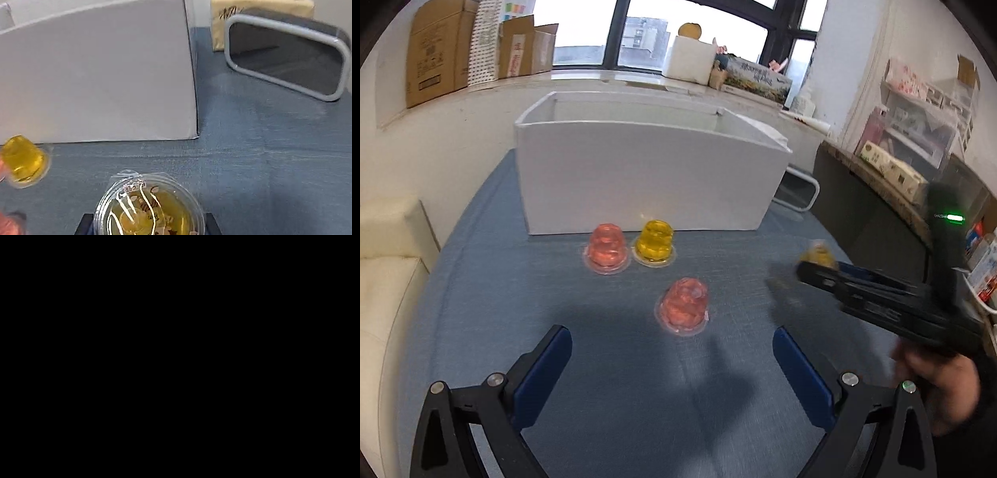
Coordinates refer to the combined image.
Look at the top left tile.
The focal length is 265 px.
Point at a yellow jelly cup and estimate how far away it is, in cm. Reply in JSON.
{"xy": [150, 229], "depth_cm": 10.3}
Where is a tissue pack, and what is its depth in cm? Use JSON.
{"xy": [257, 5], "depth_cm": 25.6}
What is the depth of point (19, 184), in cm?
21.7
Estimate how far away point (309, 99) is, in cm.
22.7
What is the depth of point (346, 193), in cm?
15.2
